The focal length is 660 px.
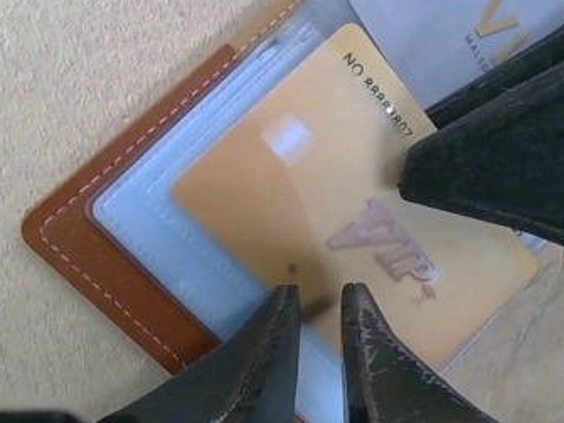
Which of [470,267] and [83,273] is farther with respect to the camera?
[470,267]

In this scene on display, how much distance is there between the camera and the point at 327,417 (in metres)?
0.166

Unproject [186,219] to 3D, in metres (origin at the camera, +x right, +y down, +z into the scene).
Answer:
(-0.020, 0.002, 0.142)

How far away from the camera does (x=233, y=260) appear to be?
14.7cm

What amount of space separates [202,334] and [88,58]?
6.4 centimetres

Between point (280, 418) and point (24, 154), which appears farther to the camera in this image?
point (24, 154)

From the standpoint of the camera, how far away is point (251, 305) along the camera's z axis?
15.0 cm

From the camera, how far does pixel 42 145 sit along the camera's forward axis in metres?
0.136

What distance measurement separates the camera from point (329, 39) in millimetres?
142

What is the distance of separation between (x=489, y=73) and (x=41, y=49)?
0.318ft

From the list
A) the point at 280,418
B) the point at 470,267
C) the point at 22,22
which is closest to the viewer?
the point at 280,418

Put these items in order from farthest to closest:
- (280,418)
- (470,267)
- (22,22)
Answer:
1. (470,267)
2. (22,22)
3. (280,418)

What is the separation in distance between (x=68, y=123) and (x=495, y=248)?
10.8 centimetres

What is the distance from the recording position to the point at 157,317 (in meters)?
0.147

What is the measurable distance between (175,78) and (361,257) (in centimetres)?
5.9

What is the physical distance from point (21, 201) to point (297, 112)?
59mm

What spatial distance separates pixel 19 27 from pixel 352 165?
7.4cm

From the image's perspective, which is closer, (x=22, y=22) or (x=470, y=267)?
(x=22, y=22)

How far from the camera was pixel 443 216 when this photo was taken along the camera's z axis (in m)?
0.162

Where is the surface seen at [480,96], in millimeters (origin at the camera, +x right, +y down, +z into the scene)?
(47, -27, 149)

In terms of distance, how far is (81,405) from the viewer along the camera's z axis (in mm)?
148

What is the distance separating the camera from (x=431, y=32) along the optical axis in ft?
0.502

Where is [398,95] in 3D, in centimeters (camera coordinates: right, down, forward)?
(2.7, -2.7, 14.8)
